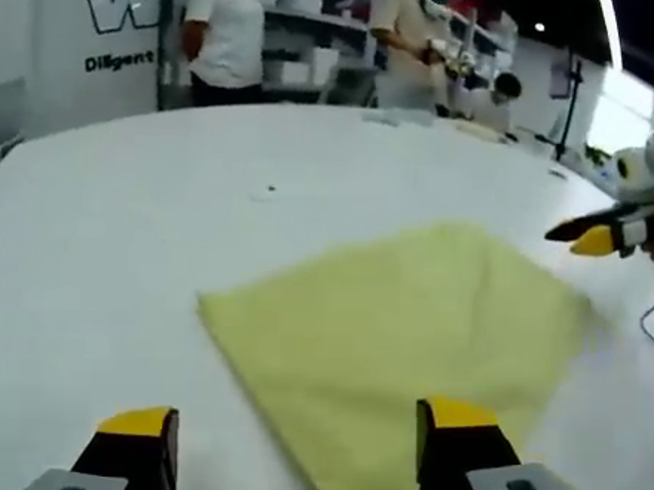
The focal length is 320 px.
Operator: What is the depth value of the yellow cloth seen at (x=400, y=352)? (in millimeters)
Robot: I'd say 204 millimeters.
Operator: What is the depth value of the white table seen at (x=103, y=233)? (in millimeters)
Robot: I'd say 261 millimeters.
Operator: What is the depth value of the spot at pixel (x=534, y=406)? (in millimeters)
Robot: I'd say 176 millimeters.
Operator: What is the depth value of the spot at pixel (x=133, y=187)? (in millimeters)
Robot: I'd say 348 millimeters.
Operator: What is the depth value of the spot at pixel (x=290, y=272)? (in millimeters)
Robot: I'd say 256 millimeters.
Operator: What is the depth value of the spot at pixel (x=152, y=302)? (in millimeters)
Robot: I'd say 205 millimeters.
